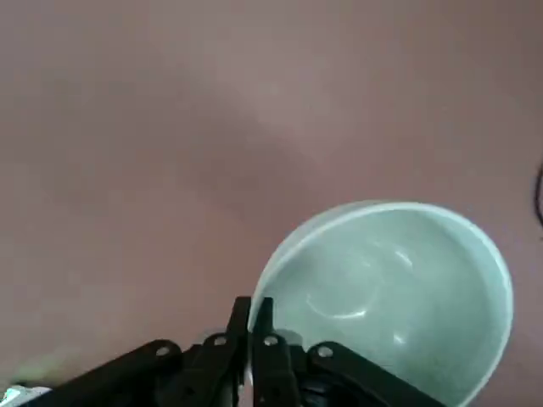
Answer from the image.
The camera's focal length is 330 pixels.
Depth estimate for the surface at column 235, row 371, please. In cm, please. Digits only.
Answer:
11.1
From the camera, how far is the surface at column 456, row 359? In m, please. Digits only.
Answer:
0.154
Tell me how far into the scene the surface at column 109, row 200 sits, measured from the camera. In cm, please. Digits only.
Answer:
48.0
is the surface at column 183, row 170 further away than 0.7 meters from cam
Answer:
no
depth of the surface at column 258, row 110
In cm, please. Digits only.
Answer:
41.4
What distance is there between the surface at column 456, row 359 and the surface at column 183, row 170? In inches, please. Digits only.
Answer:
14.9
